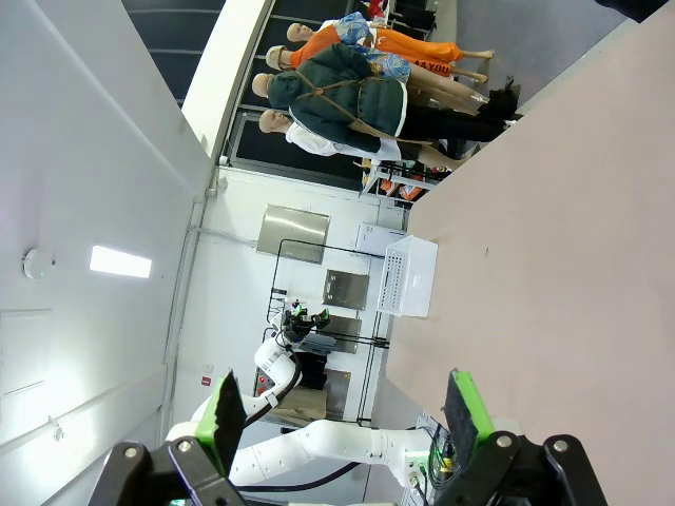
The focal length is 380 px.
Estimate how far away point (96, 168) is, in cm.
193.3
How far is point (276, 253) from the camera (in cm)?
424.1
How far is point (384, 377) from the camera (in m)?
4.125
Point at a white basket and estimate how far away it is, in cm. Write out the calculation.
Pixel: (406, 284)
Edges: (402, 314), (413, 236)
Size in pixels = sqrt((413 - 402)^2 + (314 - 236)^2) = 79 px
True size: about 19.7 cm
Depth = focal length * true size / size in pixels = 380 * 19.7 / 79 = 94.8 cm
